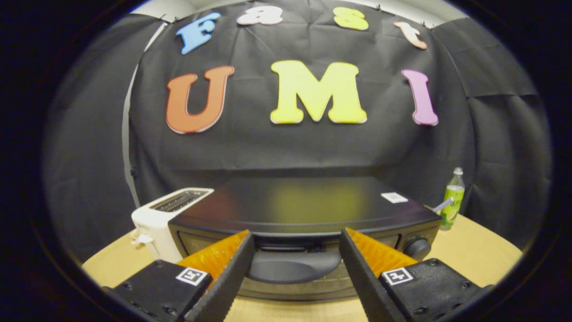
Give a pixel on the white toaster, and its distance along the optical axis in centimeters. (158, 222), 20.0 centimetres
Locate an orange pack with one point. no orange pack visible
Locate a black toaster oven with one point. (300, 201)
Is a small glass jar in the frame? no
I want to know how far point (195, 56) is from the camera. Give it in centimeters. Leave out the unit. 57.9
